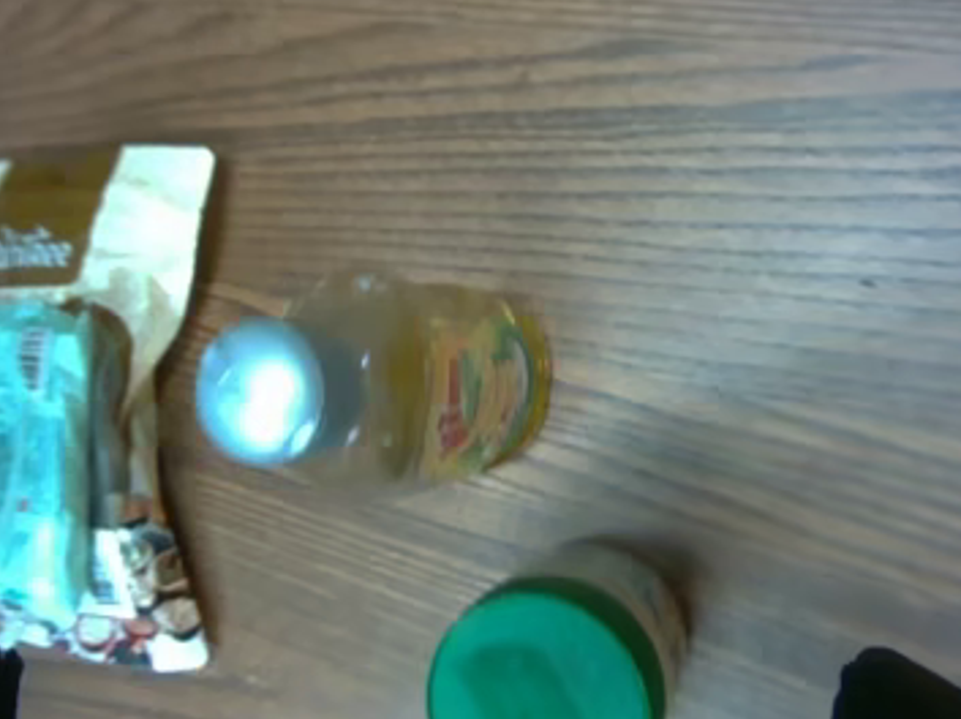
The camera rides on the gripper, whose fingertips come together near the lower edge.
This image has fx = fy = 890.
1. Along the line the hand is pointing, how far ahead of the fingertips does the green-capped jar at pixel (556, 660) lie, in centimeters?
~11.5cm
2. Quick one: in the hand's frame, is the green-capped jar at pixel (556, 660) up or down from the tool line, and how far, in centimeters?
Down by 10.3cm
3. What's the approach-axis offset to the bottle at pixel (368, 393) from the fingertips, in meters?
~0.114m
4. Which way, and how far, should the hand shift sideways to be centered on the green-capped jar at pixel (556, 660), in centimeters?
Right by 2.9cm
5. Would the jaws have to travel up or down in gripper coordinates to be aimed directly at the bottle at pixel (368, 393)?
Down
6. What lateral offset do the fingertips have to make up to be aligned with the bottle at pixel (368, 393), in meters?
Left by 0.020m
